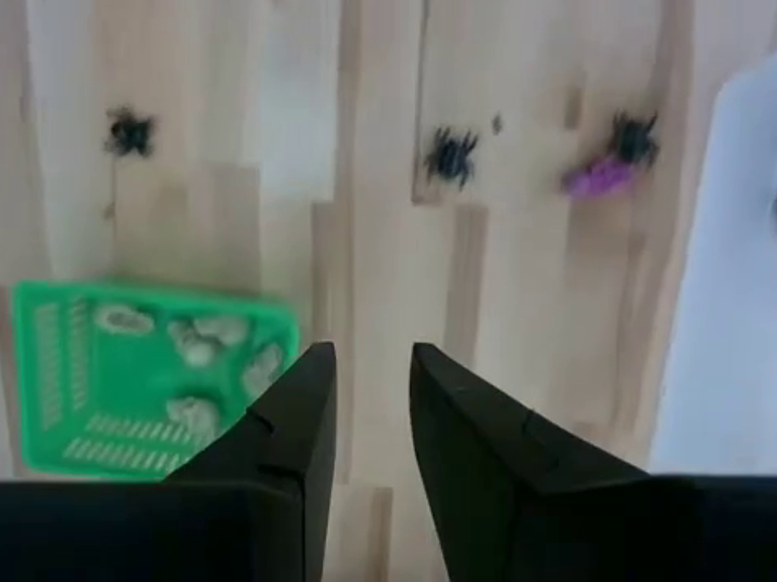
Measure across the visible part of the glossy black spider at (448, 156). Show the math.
Real size ≈ 2.3 cm
Opposite edges: (431, 151), (472, 163)
Size in pixels = √((472 - 431)² + (163 - 151)²) = 43 px
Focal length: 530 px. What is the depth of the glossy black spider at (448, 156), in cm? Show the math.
Distance from the camera = focal length · real size / size in pixels = 530 · 2.3 / 43 = 28.3 cm
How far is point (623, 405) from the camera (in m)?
0.32
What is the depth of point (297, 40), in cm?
28.6
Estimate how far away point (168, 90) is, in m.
0.30
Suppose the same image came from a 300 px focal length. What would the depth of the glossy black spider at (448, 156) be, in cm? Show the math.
Distance from the camera = focal length · real size / size in pixels = 300 · 2.3 / 43 = 16.0 cm
